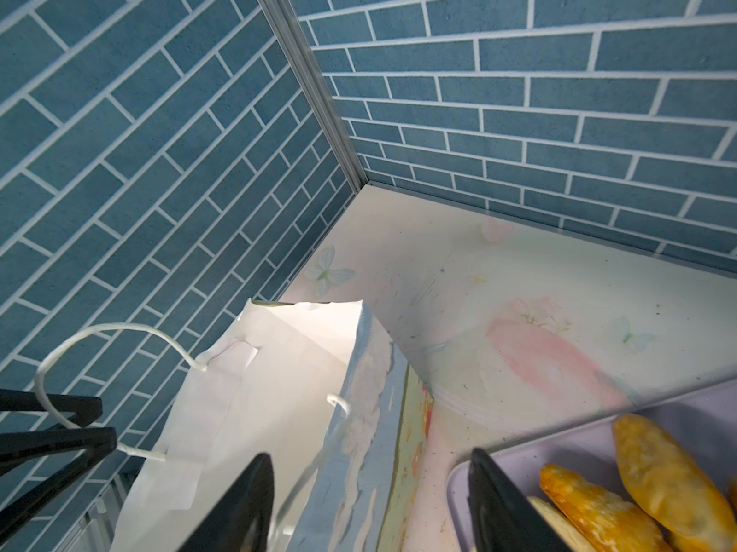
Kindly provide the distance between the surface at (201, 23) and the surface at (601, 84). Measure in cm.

51.0 cm.

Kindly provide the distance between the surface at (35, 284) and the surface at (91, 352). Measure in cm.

12.1 cm.

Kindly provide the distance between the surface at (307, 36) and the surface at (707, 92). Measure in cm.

52.5 cm.

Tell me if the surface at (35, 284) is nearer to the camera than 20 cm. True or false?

False.

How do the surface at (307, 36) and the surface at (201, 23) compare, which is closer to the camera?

The surface at (201, 23).

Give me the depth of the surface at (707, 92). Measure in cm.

28.7 cm.

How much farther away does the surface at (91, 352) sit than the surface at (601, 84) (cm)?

13.2 cm.

